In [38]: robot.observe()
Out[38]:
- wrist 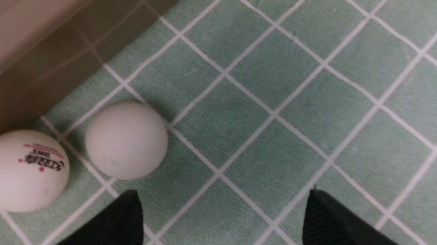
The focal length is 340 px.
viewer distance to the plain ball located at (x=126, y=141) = 16 centimeters
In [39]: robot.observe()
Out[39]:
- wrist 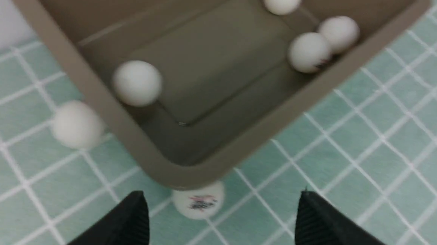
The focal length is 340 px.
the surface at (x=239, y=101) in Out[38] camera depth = 21 centimeters
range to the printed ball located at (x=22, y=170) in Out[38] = 15 centimeters
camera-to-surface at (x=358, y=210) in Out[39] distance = 31 centimeters
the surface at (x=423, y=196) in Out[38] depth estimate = 19 centimeters
